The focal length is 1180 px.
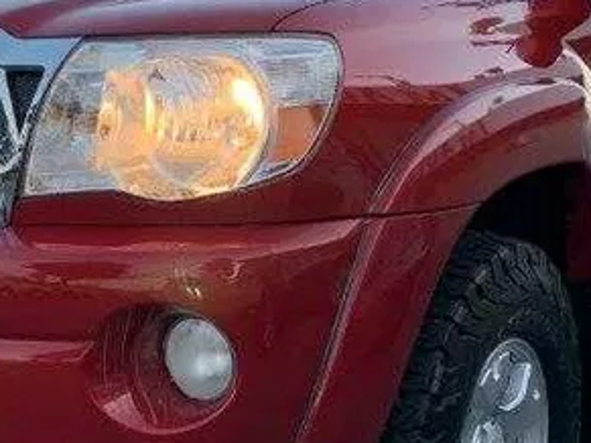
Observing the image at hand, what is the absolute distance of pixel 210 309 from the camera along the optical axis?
5.63 ft

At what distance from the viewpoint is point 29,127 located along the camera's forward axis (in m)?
1.81

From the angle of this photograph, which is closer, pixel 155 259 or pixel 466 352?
pixel 155 259

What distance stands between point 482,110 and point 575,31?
25.2 inches

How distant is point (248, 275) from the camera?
1721 millimetres

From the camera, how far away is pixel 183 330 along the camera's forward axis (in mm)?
1786

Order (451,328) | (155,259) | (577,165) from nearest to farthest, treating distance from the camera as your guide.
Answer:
1. (155,259)
2. (451,328)
3. (577,165)

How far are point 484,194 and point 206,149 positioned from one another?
0.56 meters

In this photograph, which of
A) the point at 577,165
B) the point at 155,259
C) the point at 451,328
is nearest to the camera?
the point at 155,259

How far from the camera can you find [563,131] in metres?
2.38

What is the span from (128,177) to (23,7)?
0.42 metres

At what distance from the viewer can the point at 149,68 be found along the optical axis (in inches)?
71.1

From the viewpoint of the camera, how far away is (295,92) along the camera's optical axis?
1.81 metres

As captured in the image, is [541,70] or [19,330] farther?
[541,70]

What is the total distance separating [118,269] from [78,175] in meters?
0.17

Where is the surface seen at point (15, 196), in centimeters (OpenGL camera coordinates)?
(-44, 4, -181)

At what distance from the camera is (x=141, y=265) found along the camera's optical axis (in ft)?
5.67

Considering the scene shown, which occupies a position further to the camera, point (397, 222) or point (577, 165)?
point (577, 165)

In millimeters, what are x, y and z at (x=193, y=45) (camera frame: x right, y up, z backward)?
(-158, 273, -1815)

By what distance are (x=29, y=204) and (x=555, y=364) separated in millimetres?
1148

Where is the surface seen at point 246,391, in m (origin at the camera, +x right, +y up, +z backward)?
(-0.07, -0.25, -1.75)

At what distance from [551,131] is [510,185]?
0.13 meters

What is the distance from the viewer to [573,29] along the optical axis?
103 inches
